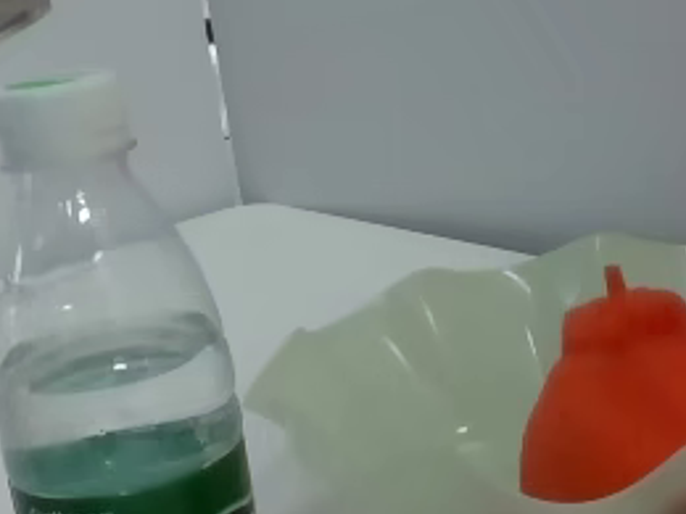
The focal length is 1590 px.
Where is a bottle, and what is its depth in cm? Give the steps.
Pixel: (117, 417)
Edge pixels: (5, 455), (238, 409)
Span in the image = sqrt((238 - 5)**2 + (455 - 409)**2) = 237 px
Physical span ~ 5.8 cm
Distance = focal length * physical span / span in the image = 1590 * 5.8 / 237 = 38.9 cm
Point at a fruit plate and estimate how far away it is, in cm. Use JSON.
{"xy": [405, 399], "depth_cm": 57.2}
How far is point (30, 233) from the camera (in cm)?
38.6
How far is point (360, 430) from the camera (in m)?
0.545
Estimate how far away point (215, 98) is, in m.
1.018
